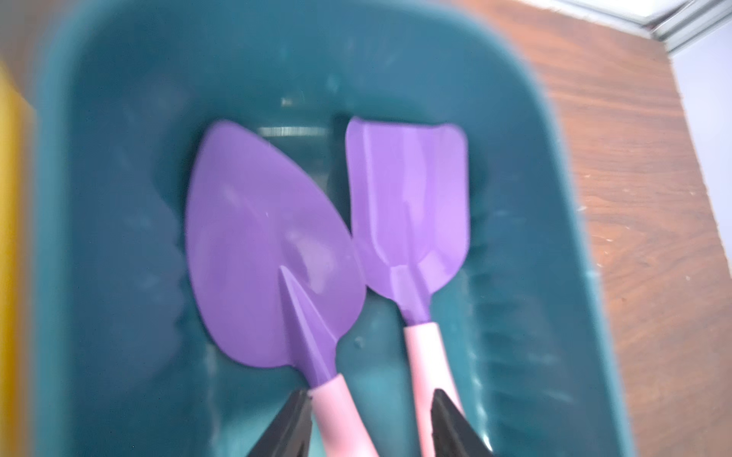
Aiming the tool tip at the square-bladed purple shovel at pixel (x=411, y=205) without moving forward requires 2 cm right and 5 cm up.
The square-bladed purple shovel at pixel (x=411, y=205) lies ahead of the gripper tips, along the gripper axis, by 6 cm.
